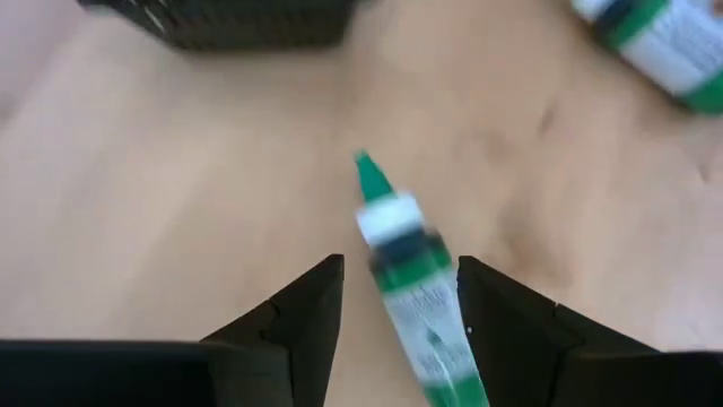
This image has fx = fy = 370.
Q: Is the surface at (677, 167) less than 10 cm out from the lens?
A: nope
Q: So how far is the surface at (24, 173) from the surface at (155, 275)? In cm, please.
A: ~8.2 cm
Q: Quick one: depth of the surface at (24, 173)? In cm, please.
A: ~17.5 cm
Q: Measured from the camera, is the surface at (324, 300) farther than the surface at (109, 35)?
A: nope
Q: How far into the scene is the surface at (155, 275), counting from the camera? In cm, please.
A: ~17.1 cm
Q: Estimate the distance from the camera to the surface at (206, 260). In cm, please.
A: ~17.4 cm
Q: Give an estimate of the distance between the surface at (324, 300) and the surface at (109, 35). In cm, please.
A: ~20.0 cm
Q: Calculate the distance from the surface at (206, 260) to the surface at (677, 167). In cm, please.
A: ~25.1 cm
